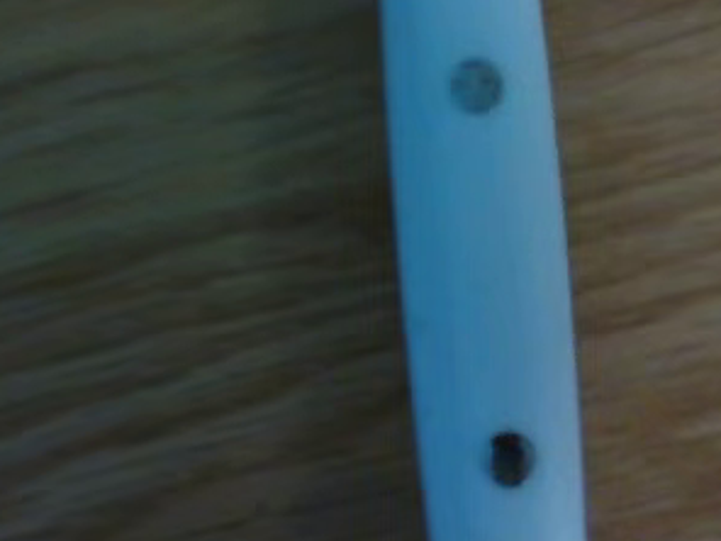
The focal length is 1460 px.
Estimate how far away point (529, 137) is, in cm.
13.8
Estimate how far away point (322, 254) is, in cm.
15.1
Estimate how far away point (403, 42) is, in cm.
14.2
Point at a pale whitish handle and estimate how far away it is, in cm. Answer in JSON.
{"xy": [478, 186], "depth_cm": 13.6}
